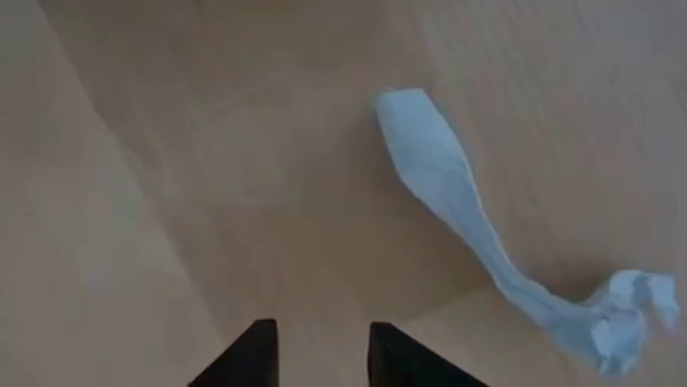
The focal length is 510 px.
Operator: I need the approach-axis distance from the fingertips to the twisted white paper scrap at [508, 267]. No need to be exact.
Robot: 6 centimeters.
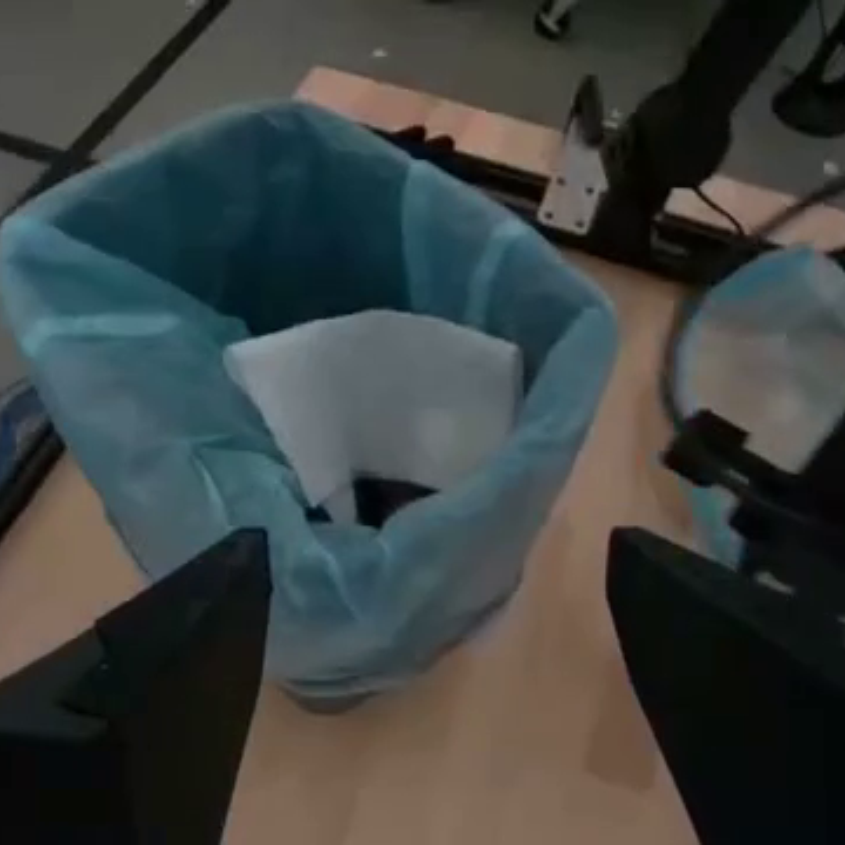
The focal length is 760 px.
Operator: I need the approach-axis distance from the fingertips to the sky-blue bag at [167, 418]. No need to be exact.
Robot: 16 centimeters.
